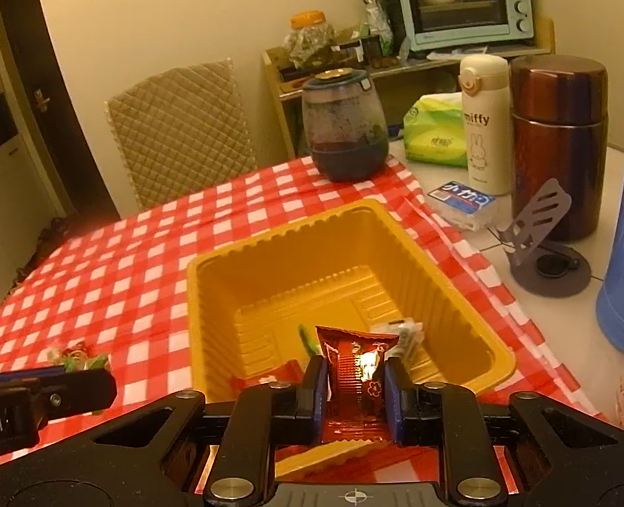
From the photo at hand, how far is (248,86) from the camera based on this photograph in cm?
139.5

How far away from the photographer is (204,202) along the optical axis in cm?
72.5

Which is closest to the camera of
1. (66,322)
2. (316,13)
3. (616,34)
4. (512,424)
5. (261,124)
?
(512,424)

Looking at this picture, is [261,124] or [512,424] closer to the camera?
[512,424]

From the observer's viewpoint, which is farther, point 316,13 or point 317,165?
point 316,13

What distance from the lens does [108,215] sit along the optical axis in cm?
291.9

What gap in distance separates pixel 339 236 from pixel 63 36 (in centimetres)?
142.9

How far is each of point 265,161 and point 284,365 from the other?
1264 mm

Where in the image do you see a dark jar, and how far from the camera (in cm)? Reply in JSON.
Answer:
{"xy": [345, 130], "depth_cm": 59.3}

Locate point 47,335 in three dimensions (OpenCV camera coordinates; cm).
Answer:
(-38.6, 11.3, 51.5)

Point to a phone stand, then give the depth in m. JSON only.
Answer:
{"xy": [553, 282], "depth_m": 0.368}

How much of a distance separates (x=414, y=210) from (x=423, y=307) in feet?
0.664

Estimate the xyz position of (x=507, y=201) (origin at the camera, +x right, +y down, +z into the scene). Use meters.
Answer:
(0.253, -0.069, 0.506)

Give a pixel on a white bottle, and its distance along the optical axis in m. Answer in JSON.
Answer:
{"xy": [483, 125], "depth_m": 0.471}

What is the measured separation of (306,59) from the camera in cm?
119.1

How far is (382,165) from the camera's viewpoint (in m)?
0.643

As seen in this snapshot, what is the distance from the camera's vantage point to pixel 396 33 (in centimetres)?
118.6

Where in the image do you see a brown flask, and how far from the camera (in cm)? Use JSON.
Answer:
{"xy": [559, 142], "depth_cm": 35.8}

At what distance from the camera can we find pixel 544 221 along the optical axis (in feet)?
1.135

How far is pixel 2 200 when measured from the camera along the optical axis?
2.264 meters

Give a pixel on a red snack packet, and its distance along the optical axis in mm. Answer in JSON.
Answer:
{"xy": [356, 378], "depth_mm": 132}

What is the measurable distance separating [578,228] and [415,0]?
970 millimetres
